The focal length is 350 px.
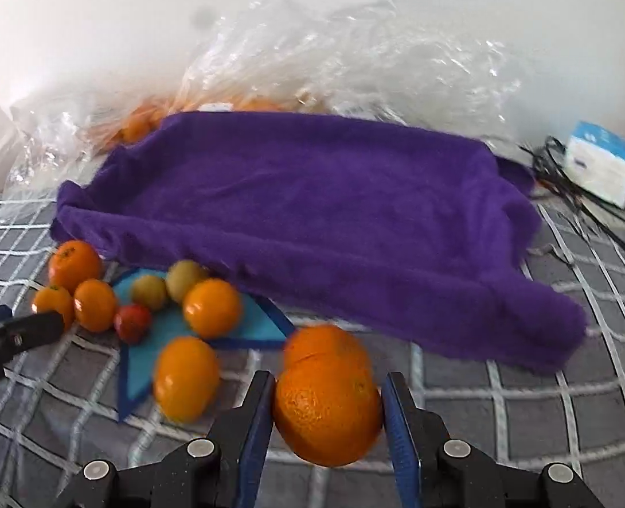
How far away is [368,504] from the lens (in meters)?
0.12

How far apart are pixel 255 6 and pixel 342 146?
0.673ft

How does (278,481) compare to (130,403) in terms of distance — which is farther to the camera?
(130,403)

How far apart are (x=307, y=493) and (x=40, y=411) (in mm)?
158

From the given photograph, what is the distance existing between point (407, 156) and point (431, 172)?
2.9 centimetres

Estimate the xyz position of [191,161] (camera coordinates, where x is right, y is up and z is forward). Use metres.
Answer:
(-0.126, 0.099, 0.348)

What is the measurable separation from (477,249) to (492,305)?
7.4 cm

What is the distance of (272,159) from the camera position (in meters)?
0.34

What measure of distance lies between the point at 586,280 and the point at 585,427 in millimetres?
121

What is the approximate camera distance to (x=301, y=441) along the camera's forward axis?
89 mm

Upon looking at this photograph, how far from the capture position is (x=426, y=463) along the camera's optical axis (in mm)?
66

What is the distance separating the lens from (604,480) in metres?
0.10

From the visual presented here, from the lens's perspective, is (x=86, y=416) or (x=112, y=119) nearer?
(x=86, y=416)

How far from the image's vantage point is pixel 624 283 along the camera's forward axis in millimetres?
203

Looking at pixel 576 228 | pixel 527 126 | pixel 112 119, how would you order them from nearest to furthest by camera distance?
1. pixel 576 228
2. pixel 112 119
3. pixel 527 126

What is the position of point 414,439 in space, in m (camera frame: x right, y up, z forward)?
(0.024, -0.044, 0.074)

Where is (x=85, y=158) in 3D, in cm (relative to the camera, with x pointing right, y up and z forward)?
(-24.0, 10.7, 31.1)

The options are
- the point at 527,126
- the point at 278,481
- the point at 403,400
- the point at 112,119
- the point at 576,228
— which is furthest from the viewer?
the point at 527,126

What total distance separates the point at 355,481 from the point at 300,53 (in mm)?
448

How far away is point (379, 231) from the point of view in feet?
0.81

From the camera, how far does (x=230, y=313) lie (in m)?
0.18

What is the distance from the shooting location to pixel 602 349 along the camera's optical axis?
0.504 feet

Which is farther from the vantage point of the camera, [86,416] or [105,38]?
[105,38]
